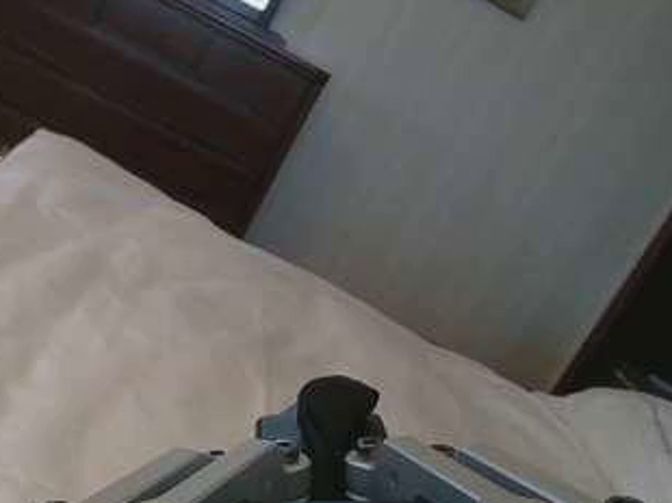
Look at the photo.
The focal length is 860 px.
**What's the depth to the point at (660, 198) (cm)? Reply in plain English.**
From the lens, the point at (660, 198) is about 355 cm away.

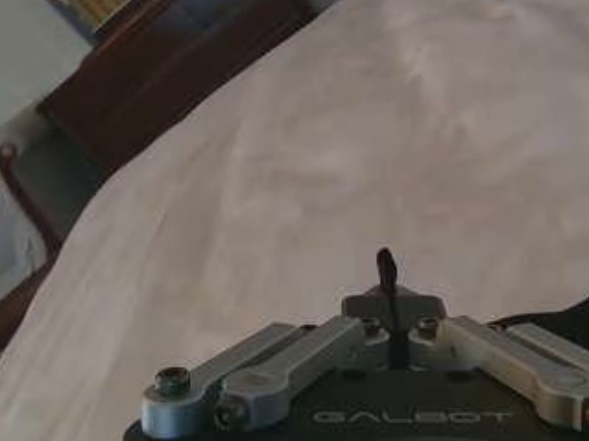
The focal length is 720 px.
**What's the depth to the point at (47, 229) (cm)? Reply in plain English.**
From the lens, the point at (47, 229) is about 299 cm away.

